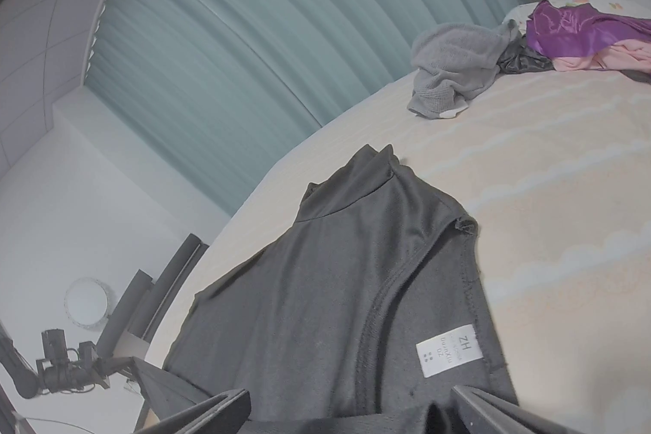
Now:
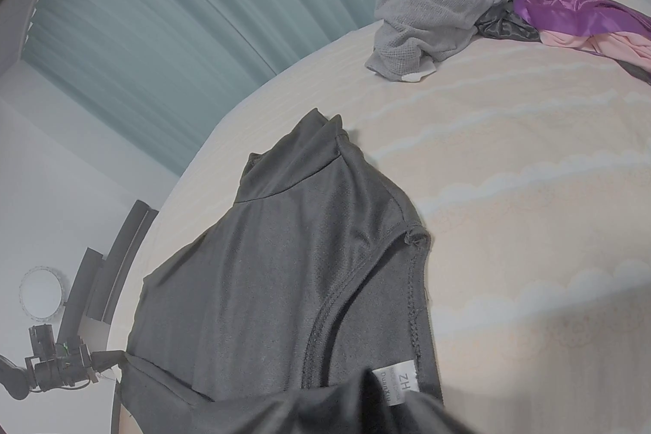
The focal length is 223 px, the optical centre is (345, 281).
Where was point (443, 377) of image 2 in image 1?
[502, 334]
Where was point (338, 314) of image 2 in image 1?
[397, 294]
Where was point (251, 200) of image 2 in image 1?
[311, 219]
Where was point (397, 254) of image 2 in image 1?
[450, 242]
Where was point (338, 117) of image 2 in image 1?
[389, 146]
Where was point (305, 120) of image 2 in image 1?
[358, 154]
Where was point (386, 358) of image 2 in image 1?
[445, 325]
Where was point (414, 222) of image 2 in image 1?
[462, 213]
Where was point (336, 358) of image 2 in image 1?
[395, 332]
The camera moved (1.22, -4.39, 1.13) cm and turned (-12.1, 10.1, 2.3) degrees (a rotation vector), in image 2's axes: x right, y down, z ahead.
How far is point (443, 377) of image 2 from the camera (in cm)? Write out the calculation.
In image 1: (502, 334)
Lens distortion: too large to triangulate
Depth by eye ≈ 9.8 cm
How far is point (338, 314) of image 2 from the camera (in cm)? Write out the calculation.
In image 1: (397, 294)
Lens distortion: small
Corrected for the turn = (397, 294) rotated by (12.1, -10.1, -2.3) degrees = (357, 245)
Disparity in y = 245 - 314 = -69 px
Pixels from centre = 245 - 281 = -36 px
Depth = (focal length × move down - pixels from centre × move ahead) / disparity = (223 × (-4.39) - (-36) × 1.13) / (-69) = (-978.97 - (-40.68)) / (-69) = -938.29 / (-69) = 13.6 cm
